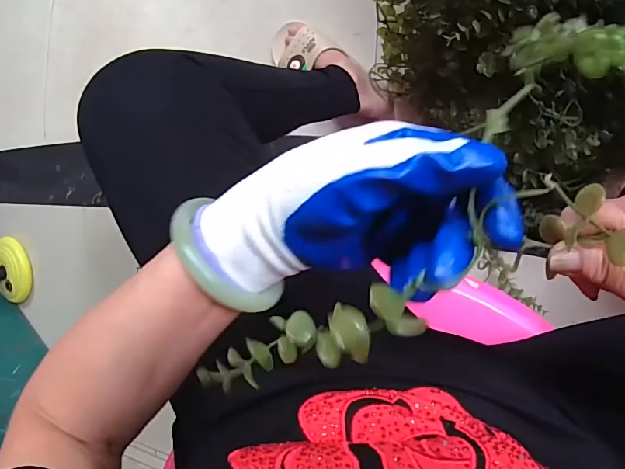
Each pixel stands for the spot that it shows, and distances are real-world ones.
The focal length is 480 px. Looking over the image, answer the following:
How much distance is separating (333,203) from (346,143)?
3.0 cm

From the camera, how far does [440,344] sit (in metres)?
0.327

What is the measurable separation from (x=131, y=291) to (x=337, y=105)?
16.44 inches

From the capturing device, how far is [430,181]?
7.74 inches

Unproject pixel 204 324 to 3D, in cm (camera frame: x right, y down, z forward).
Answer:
(-6.0, 4.9, 25.7)

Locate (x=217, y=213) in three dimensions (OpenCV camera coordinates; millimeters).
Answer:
(-48, -11, 237)

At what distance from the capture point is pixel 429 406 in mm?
253

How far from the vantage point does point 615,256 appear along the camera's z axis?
0.180 m

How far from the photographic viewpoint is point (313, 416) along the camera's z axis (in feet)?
0.853

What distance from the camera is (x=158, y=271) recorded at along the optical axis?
0.245m

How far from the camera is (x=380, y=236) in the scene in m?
0.255

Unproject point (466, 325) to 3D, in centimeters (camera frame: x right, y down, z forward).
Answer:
(14.6, 8.4, 42.7)

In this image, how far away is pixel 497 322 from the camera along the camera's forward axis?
43.4 centimetres

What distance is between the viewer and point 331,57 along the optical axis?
66.4cm
